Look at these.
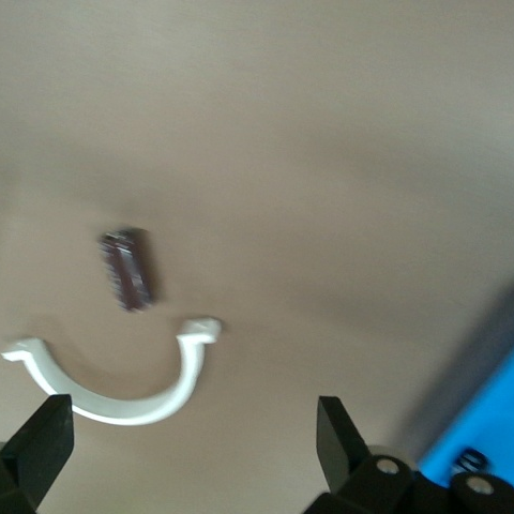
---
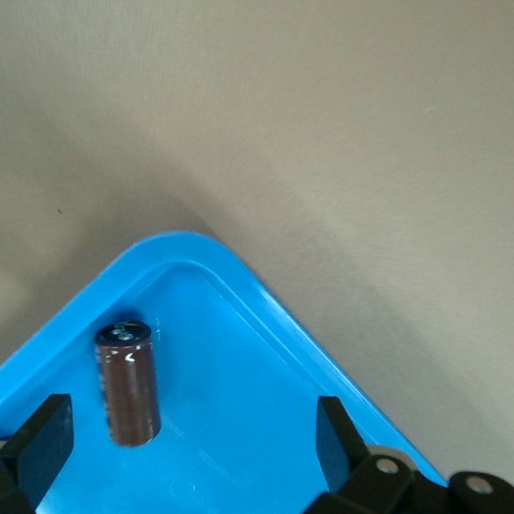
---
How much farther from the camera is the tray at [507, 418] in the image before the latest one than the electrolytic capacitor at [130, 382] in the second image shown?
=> 14.1 centimeters
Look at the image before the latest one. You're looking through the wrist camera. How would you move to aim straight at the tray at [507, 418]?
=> 24.9 centimeters right / 8.4 centimeters down
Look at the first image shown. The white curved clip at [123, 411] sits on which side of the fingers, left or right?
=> Left
